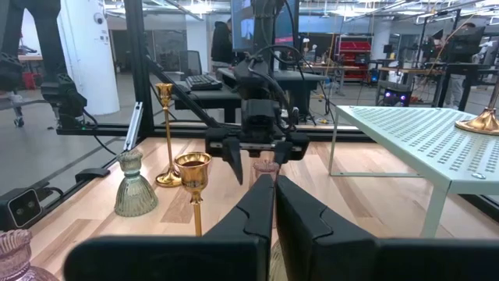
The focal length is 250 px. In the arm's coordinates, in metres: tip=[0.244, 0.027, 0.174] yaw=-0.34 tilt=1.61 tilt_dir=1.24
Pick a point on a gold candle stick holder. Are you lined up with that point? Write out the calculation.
Gold candle stick holder: pixel (168, 179)
Where the gripper would land if lowered straight down: below the picture
Error right in the picture ≈ -0.171 m
Error up in the picture ≈ 0.352 m
Picture right, in the arm's axes = (cos(yaw), sin(yaw)) = (cos(-0.34), sin(-0.34)) = (0.943, -0.333)
Picture up, in the arm's axes = (-sin(yaw), cos(yaw)) = (0.333, 0.943)
Move = error right * picture right + error up * picture up = -0.171 * (0.943, -0.333) + 0.352 * (0.333, 0.943) = (-0.044, 0.389) m
New position = tip + move = (0.244, 0.027) + (-0.044, 0.389) = (0.200, 0.416) m
Distance to move = sqrt((-0.044)^2 + 0.389^2) = 0.391 m
Lined up (within 0.02 m)? 0.391 >= 0.02, so no
